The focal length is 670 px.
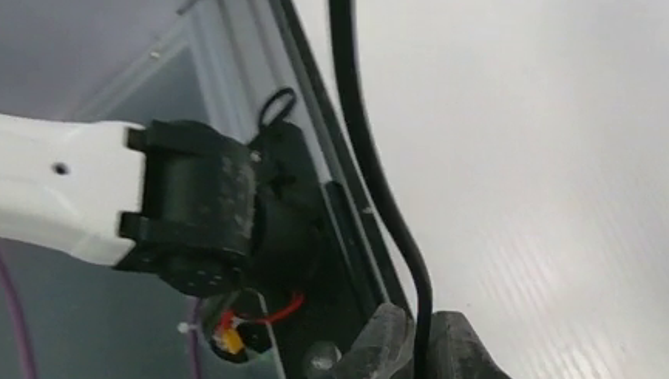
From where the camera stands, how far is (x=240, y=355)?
1.590 ft

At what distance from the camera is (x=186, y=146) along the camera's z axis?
37.0 cm

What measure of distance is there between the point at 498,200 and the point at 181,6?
0.39m

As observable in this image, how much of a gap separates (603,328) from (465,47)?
0.21 m

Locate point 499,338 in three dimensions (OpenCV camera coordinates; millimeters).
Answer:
(96, 86, 372)

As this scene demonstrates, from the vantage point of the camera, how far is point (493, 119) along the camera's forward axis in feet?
1.37

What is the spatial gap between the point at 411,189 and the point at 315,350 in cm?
12.3

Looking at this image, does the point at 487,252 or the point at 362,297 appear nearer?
the point at 487,252

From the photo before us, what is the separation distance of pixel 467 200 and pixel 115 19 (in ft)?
1.29

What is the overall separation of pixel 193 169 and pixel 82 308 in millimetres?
321

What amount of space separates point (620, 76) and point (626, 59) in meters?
0.01

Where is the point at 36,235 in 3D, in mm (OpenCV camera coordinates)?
(-140, 23, 340)

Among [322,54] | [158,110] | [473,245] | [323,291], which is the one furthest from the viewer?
[158,110]

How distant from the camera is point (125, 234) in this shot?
348mm

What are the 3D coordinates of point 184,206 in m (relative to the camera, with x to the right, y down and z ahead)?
(-0.076, 0.009, 0.360)

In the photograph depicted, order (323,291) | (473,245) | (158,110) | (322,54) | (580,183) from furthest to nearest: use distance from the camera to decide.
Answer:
(158,110) > (322,54) > (323,291) > (473,245) > (580,183)

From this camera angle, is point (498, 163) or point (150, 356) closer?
point (498, 163)

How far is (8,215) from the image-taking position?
326mm

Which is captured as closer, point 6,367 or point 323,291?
point 323,291

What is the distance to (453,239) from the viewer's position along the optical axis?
0.41 meters

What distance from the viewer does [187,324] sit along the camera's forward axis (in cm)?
52.4

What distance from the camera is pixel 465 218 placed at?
1.341 ft

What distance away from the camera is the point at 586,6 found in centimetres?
39.7
